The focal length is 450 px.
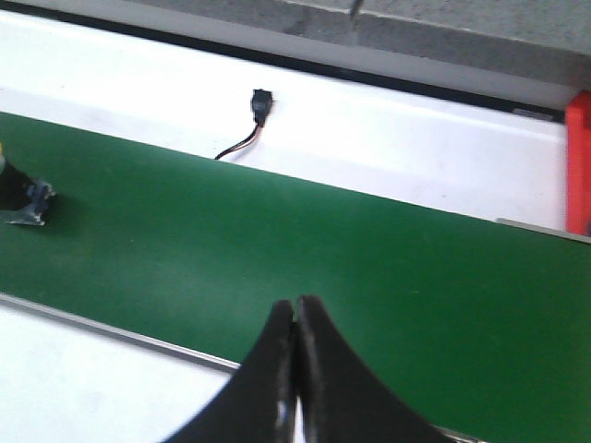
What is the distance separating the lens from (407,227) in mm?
337

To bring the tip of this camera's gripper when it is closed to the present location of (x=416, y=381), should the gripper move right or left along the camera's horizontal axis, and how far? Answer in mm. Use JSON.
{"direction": "right", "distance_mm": 75}

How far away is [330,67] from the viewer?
503 millimetres

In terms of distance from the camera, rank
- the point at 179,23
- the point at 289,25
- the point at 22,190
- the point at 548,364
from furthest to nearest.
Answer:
the point at 179,23 > the point at 289,25 > the point at 22,190 > the point at 548,364

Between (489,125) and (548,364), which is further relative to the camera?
(489,125)

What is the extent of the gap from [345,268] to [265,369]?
0.817ft

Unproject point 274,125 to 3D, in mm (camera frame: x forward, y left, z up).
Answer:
(473, 19, 89)

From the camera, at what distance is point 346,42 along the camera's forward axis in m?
0.44

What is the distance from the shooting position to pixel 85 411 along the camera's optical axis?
0.35 meters

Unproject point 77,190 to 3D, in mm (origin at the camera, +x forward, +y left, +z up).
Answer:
(362, 171, 16)

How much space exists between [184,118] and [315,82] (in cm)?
14.7

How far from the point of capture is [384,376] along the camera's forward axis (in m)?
0.29

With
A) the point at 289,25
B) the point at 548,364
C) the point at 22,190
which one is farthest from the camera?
the point at 289,25

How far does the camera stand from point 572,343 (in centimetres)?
29.5

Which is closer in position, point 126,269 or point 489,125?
point 126,269

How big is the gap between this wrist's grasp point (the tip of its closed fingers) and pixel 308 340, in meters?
0.03

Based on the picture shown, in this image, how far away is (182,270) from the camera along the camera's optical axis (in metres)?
0.33

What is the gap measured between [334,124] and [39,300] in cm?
30.8

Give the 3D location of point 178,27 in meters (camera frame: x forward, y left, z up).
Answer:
(0.516, 0.128, 0.207)

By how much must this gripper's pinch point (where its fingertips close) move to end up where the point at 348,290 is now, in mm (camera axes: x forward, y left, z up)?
(200, -36, -23)

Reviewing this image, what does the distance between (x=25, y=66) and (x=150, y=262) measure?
34.3cm

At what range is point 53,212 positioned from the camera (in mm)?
353

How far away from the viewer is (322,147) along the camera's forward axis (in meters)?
0.46

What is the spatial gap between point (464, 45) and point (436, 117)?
82mm

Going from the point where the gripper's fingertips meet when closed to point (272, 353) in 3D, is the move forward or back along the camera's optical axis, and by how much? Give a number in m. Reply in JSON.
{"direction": "back", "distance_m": 0.032}

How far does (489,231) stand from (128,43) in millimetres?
445

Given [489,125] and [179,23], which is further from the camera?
[179,23]
